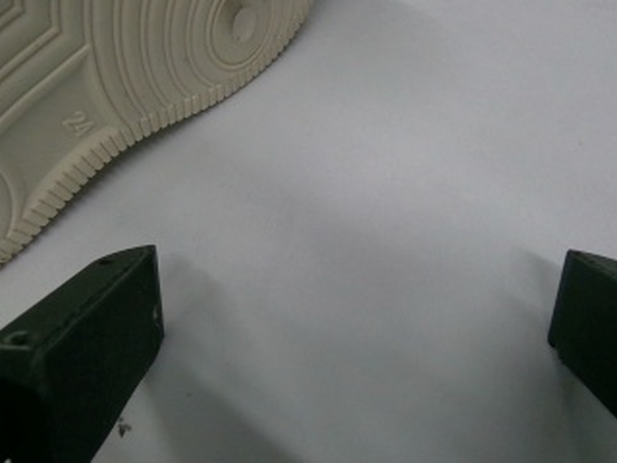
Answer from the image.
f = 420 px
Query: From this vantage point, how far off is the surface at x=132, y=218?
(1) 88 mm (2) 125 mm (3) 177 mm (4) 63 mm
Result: 2
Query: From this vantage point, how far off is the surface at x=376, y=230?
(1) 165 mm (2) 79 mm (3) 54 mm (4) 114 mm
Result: 4
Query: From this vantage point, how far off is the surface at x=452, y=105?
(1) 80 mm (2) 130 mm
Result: 2
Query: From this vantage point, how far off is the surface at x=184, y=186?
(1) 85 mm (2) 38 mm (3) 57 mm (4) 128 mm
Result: 4
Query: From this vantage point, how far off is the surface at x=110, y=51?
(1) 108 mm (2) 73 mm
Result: 1
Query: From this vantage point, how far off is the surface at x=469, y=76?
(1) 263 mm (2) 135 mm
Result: 2
